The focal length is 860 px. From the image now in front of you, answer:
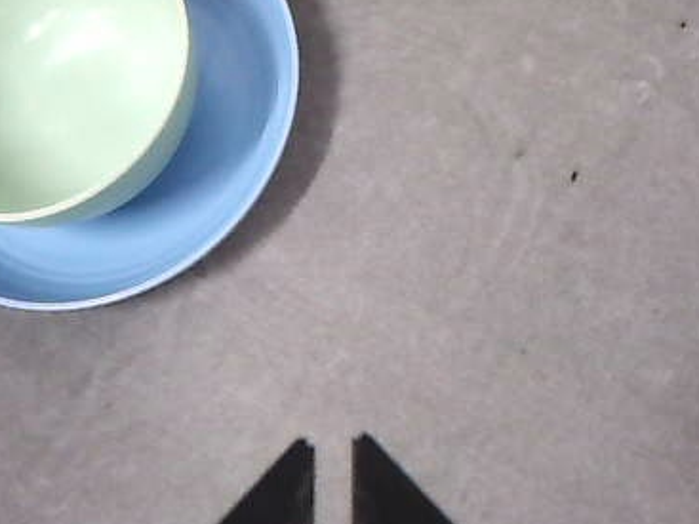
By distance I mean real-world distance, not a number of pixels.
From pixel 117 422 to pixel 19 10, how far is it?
0.20 m

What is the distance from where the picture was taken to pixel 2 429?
1.206ft

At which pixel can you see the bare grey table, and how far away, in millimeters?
[619,185], 356 millimeters

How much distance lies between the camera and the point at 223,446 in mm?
350

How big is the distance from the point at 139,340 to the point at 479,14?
209 mm

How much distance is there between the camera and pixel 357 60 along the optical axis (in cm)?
39.3

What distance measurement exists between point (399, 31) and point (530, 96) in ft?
0.22

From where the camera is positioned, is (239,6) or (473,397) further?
(239,6)

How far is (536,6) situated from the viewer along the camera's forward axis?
1.268ft

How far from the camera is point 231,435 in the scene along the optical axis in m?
0.35

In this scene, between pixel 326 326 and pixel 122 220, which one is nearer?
pixel 326 326

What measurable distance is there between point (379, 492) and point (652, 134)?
297 millimetres

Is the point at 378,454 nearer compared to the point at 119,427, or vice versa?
the point at 378,454

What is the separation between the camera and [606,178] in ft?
1.18

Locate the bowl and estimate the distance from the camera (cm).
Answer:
(35, 67), 40.7 cm

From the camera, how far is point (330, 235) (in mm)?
369

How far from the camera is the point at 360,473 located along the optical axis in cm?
10.9

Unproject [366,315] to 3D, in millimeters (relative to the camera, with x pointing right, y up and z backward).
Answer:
(7, -22, -356)

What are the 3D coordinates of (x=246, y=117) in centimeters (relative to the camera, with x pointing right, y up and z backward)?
(-4.6, 6.5, -38.5)
